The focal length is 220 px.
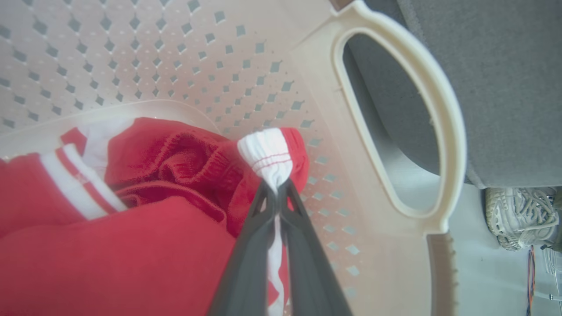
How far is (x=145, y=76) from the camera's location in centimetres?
13.3

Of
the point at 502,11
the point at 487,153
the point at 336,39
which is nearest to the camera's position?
the point at 336,39

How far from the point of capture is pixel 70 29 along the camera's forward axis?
0.09 m

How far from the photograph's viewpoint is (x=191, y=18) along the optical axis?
0.10 m

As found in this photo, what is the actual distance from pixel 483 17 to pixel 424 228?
0.18 metres

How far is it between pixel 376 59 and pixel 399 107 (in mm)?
59

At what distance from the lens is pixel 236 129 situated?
145mm

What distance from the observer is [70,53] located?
102 millimetres

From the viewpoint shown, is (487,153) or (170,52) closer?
(170,52)

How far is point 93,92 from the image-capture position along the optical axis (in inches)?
5.33

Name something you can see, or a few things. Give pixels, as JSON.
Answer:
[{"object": "clothing", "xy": [270, 158]}]

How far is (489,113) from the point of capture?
0.18 meters

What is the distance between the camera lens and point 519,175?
19.6cm

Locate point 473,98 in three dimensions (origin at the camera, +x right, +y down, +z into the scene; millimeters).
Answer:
(170, -62, 183)

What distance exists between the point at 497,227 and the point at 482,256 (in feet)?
0.33

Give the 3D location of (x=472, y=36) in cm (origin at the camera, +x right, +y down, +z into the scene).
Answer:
(15.4, -10.8, 16.4)

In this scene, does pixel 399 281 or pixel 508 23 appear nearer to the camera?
pixel 399 281

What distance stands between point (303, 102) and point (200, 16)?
0.06 metres
